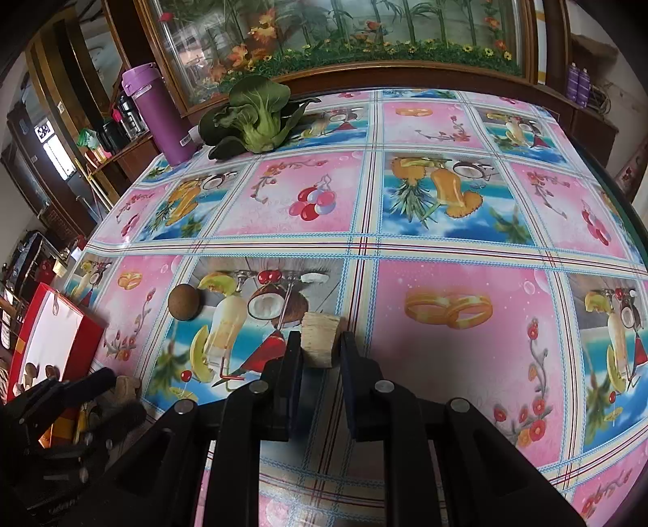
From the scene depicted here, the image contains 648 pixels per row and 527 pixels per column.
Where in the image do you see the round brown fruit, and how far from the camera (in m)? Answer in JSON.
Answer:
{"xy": [184, 302], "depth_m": 0.149}

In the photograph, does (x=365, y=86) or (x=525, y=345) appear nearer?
(x=525, y=345)

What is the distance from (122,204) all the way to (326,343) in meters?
0.443

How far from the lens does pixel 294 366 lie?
9.1cm

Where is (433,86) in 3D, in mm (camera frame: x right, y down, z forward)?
(486, -808, 767)

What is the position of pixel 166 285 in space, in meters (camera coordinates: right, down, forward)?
(-0.135, 0.010, 0.188)

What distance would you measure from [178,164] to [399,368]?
46.8 centimetres

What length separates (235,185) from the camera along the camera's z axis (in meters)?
0.256

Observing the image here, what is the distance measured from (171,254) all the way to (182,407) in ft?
0.618

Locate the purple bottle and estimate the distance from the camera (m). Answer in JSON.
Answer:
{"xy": [158, 114], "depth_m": 0.293}

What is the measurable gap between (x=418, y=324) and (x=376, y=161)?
16.9 cm

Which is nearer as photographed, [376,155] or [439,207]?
[439,207]

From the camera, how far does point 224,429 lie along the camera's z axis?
5.6cm

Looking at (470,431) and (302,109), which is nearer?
(470,431)

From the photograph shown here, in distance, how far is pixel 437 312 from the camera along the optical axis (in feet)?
0.418

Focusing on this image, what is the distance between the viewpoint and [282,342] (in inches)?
5.43

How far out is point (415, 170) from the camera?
0.206m

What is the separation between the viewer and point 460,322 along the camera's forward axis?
4.74 inches

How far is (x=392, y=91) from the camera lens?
323 mm

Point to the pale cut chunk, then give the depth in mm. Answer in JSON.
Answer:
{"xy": [320, 339], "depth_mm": 114}
